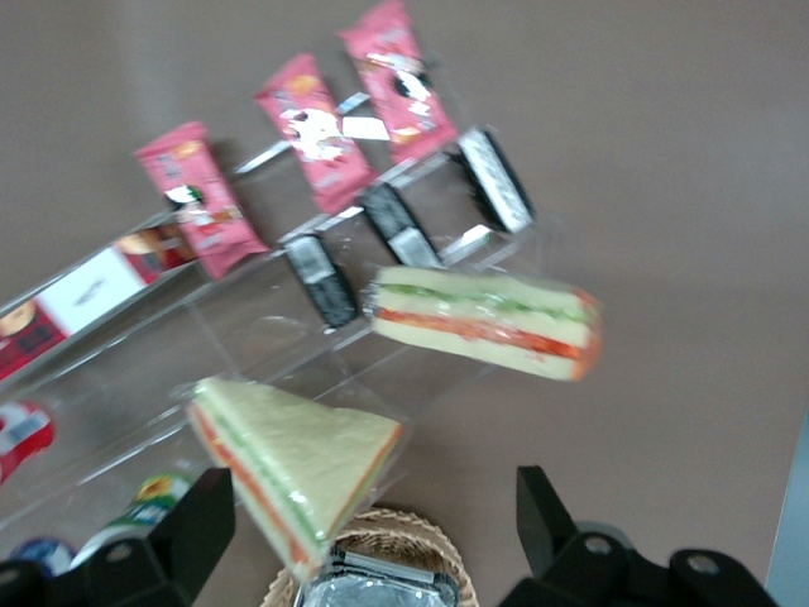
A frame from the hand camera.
Q1. whats the distance gripper tips -> the sandwich located at column 293, row 460
[A] 16.1 centimetres
[B] 25.1 centimetres
A1. [A]

